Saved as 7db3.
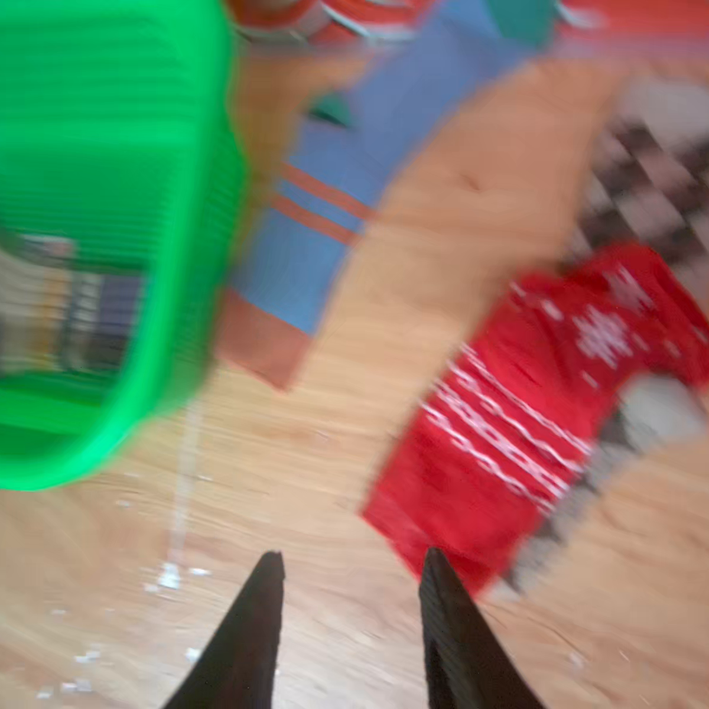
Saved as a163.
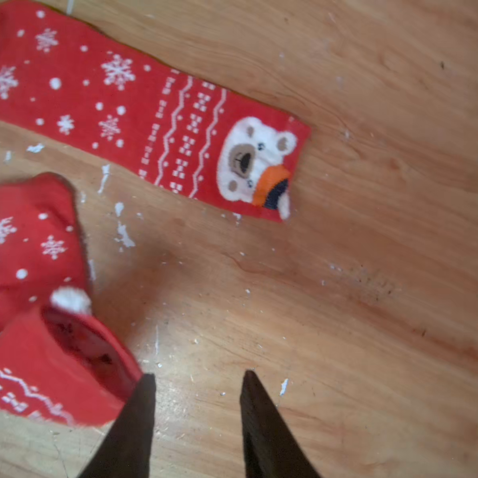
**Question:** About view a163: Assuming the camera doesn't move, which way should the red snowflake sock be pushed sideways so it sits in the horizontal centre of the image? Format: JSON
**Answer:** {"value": "right"}

